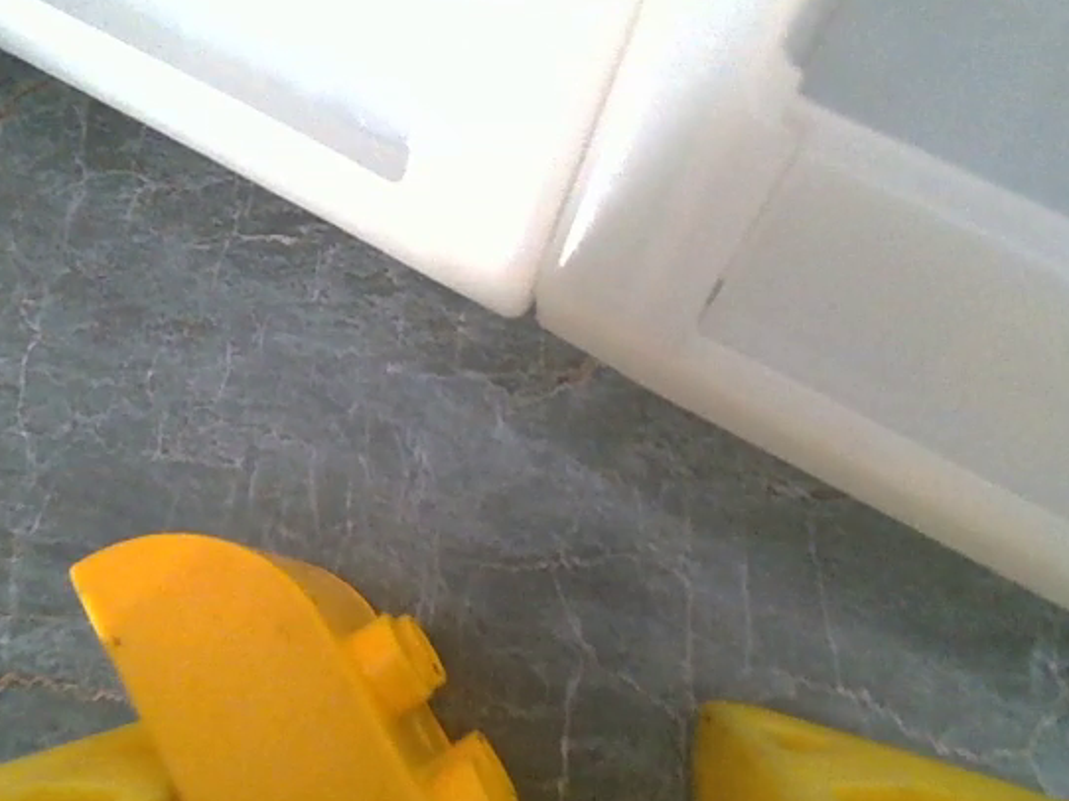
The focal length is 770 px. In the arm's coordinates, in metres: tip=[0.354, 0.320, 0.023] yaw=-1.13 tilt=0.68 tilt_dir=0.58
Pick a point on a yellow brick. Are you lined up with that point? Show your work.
Yellow brick: at (304, 730)
Where the gripper would land if lowered straight down: (472, 739)
Gap right in the picture ~ -0.011 m
Gap up in the picture ~ 0.005 m
Picture right, in the arm's axes = (cos(yaw), sin(yaw)) = (cos(-1.13), sin(-1.13)) = (0.427, -0.904)
Picture up, in the arm's axes = (-sin(yaw), cos(yaw)) = (0.904, 0.427)
Move = gap right * picture right + gap up * picture up = -0.011 * (0.427, -0.904) + 0.005 * (0.904, 0.427) = (0.000, 0.012) m
Target = tip + move = (0.354, 0.320) + (0.000, 0.012) = (0.354, 0.332) m
Length of the move = sqrt(0.000**2 + 0.012**2) = 0.012 m
Lined up (within 0.02 m)? 0.012 < 0.02, so yes
